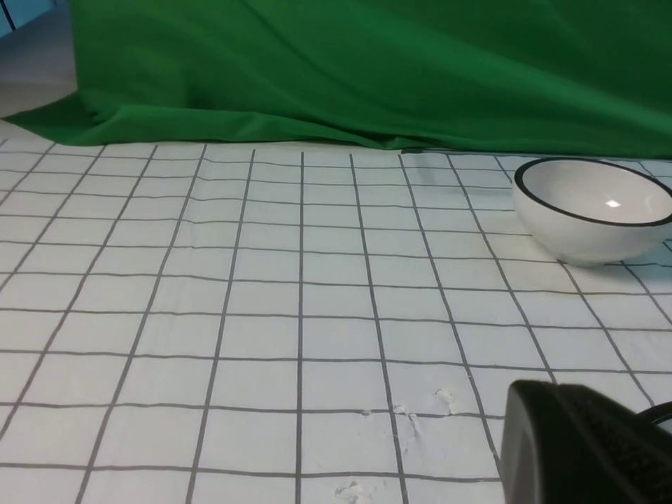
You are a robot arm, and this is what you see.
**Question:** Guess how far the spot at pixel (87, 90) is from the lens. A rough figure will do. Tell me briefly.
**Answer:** Roughly 61 centimetres.

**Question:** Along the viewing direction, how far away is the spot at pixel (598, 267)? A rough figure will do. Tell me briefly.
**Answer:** The spot at pixel (598, 267) sits about 47 centimetres away.

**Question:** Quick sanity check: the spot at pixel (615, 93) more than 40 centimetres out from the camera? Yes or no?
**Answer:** yes

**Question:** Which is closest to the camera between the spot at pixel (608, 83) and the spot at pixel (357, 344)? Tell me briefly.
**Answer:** The spot at pixel (357, 344) is closest.

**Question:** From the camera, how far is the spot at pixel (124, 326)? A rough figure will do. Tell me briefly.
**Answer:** That's 37 centimetres.

